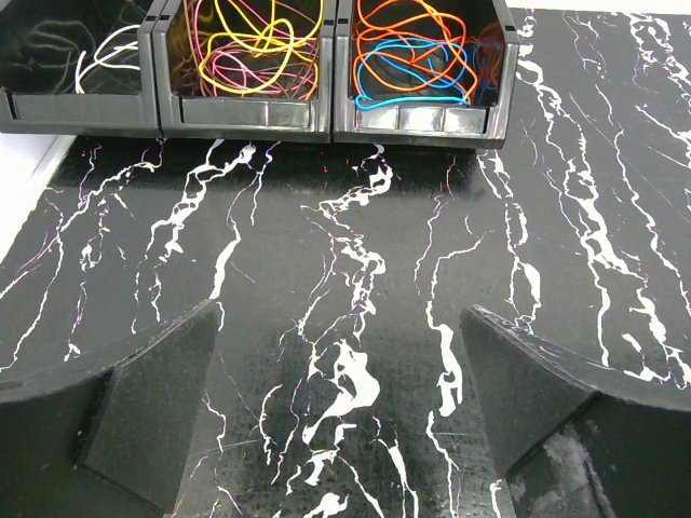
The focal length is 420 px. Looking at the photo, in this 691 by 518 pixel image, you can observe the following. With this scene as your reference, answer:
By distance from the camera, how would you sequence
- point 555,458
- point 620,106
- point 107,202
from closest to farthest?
point 555,458 → point 107,202 → point 620,106

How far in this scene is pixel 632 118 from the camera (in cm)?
35.0

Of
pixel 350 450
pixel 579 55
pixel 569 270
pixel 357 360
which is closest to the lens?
pixel 350 450

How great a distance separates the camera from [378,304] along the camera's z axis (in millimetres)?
257

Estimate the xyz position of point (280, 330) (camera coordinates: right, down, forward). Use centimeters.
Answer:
(-3.9, 4.0, 24.8)

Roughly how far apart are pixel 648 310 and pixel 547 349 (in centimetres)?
20.2

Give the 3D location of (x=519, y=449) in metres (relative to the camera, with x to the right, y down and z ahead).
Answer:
(0.043, 0.047, 0.104)

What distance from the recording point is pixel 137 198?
0.995ft

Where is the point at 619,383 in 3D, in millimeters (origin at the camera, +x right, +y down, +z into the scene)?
(52, 23, 79)

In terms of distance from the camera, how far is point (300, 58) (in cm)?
37.4

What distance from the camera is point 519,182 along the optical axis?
1.019 feet

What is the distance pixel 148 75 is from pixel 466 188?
0.234m

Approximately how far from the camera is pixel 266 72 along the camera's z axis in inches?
14.39

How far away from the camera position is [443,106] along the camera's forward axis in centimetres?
28.2

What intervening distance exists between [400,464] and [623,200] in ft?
0.804

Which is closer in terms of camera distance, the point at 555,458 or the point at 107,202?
the point at 555,458

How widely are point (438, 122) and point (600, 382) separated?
23.8 cm

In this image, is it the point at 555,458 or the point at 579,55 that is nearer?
the point at 555,458

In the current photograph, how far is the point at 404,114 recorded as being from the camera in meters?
0.284

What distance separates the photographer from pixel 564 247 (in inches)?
11.01

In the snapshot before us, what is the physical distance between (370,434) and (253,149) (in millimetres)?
227

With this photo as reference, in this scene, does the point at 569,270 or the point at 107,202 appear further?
the point at 107,202

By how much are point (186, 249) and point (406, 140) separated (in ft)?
0.552
